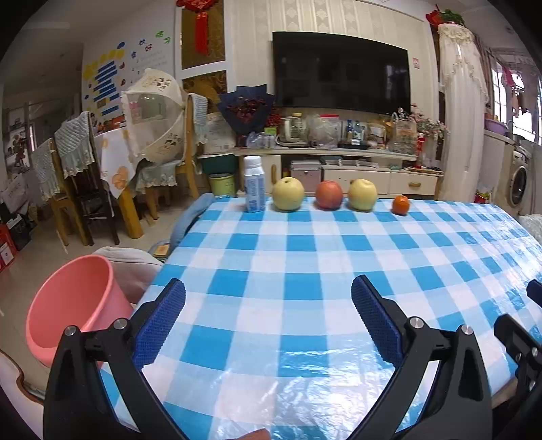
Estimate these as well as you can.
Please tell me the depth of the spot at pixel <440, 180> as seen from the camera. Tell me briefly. 137.3 cm from the camera.
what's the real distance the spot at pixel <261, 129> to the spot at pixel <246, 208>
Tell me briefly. My estimate is 117.2 cm.
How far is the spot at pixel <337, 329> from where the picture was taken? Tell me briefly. It's roughly 22.0 cm from the lens.
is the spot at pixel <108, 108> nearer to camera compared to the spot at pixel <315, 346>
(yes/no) no
